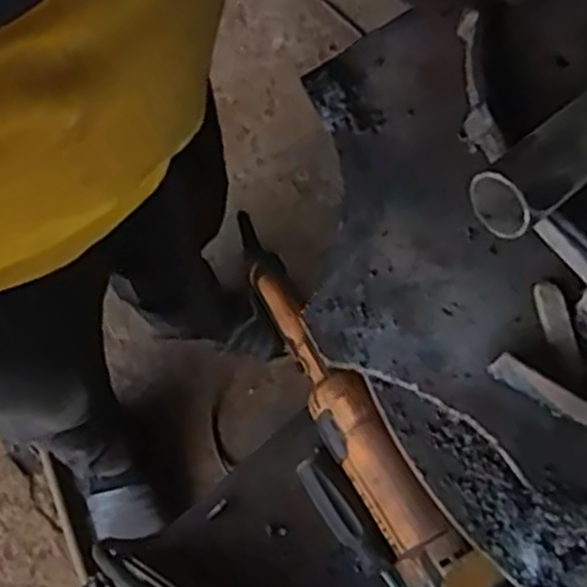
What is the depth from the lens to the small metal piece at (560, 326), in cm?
36.0
